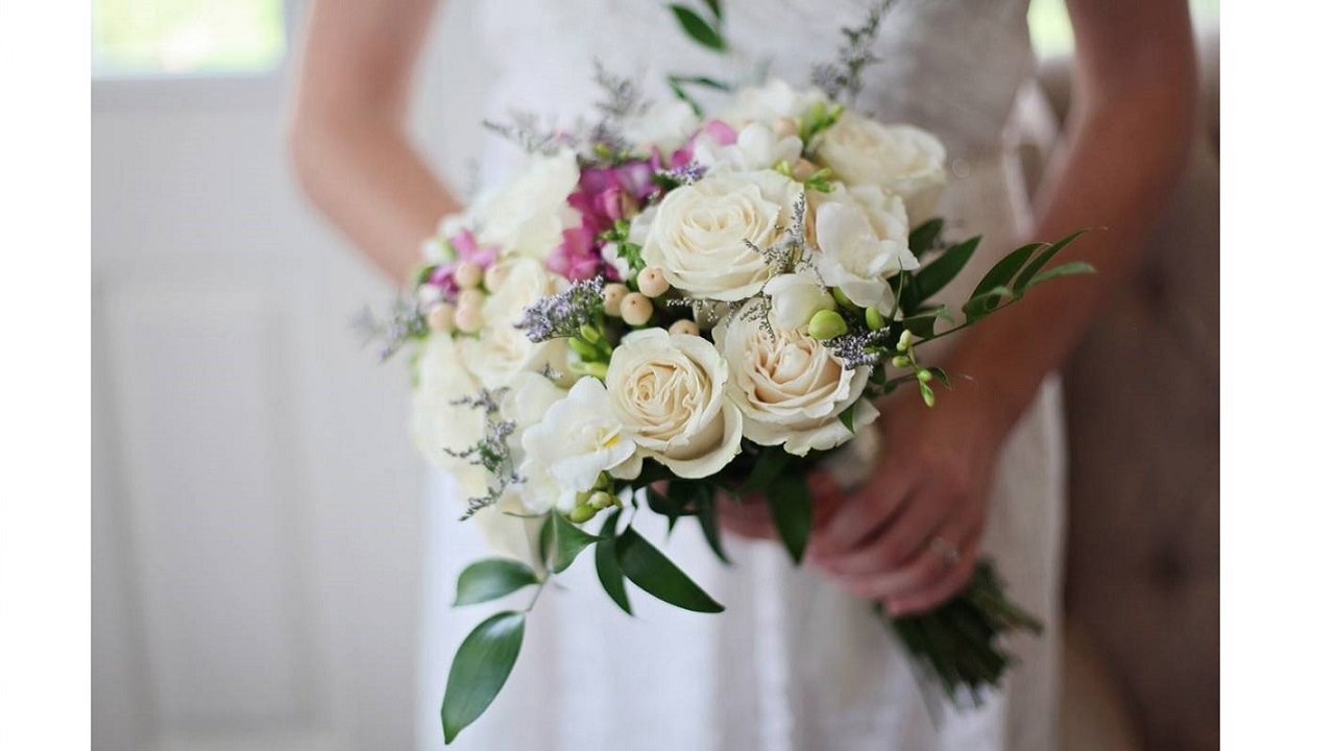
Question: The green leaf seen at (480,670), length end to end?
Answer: 70 mm

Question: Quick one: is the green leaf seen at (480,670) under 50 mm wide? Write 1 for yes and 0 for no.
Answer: 1

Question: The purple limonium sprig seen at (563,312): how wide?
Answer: 21 mm

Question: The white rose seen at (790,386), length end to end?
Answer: 77 mm

